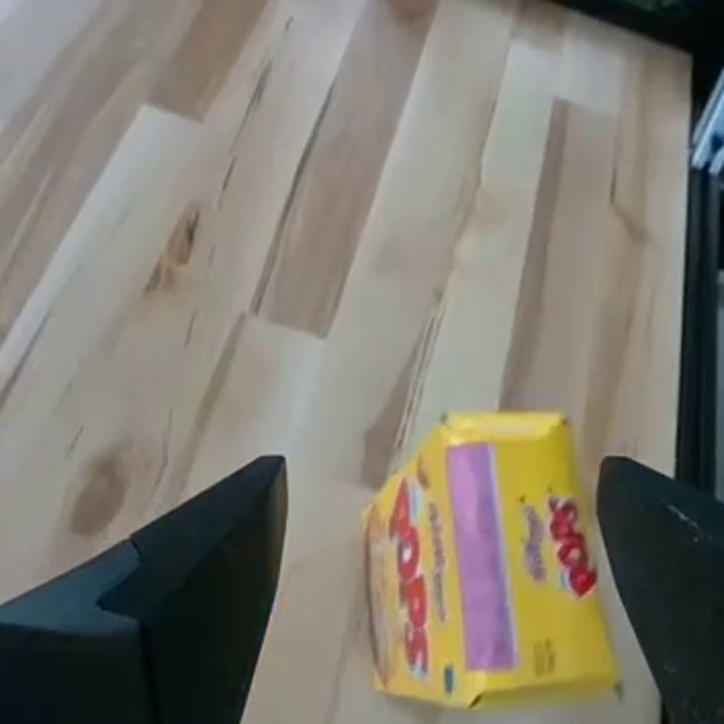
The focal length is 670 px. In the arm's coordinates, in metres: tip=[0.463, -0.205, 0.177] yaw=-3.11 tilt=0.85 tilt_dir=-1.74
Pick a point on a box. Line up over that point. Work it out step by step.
Box: pixel (483, 575)
Spot straight below the gripper: (318, 624)
Offset right in the image ≈ 0.026 m
Offset up in the image ≈ -0.003 m
Image right, in the arm's axes = (cos(yaw), sin(yaw)) = (cos(-3.11), sin(-3.11)) = (-1.000, -0.032)
Image up, in the arm's axes = (-sin(yaw), cos(yaw)) = (0.032, -1.000)
Move = offset right · image right + offset up · image up = 0.026 · (-1.000, -0.032) + (-0.003) · (0.032, -1.000) = (-0.026, 0.002) m
Goal = tip + move = (0.463, -0.205) + (-0.026, 0.002) = (0.437, -0.203) m
Distance to move = √((-0.026)² + 0.002²) = 0.026 m
Already lined up (within 0.02 m)? 0.026 ≥ 0.02, so no
